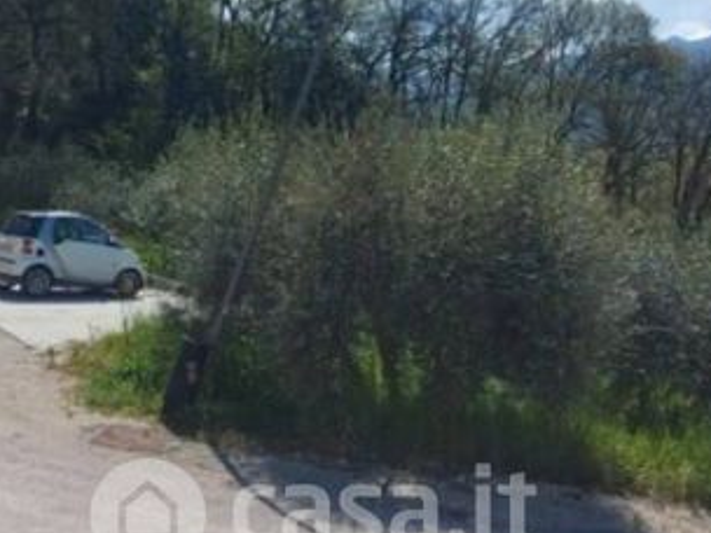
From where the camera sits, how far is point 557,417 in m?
13.5

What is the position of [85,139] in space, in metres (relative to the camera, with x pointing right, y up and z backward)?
(-11.13, 5.25, -53.18)

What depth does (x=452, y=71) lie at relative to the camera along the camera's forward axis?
63235 millimetres

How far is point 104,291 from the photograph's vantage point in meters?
26.6

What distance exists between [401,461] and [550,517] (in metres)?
1.90

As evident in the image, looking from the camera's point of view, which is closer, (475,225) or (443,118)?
(475,225)

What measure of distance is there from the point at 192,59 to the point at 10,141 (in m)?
8.93

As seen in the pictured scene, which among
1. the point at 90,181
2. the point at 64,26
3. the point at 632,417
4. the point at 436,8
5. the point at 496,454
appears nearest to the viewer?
the point at 496,454

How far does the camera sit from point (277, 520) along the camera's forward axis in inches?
407

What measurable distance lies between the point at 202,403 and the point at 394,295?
2.42m

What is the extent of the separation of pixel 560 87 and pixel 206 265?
48.9 metres

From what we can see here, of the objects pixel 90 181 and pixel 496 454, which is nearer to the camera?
pixel 496 454

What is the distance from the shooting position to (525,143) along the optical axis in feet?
45.4

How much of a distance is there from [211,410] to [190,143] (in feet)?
16.2

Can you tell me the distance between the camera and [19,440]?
12.5 meters

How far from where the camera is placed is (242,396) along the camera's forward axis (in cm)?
1451

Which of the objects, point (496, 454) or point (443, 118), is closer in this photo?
point (496, 454)

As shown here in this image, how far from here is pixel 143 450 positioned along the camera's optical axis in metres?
12.7

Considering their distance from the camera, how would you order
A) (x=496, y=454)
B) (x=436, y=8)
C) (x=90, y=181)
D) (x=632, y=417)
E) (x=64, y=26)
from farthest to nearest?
(x=436, y=8) > (x=64, y=26) > (x=90, y=181) > (x=632, y=417) > (x=496, y=454)

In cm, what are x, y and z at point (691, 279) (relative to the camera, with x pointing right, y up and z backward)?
(424, -16, -1662)

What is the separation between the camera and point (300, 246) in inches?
546

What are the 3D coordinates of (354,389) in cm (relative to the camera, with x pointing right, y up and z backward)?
(-2, -129, -1379)

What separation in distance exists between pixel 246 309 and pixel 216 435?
1687mm
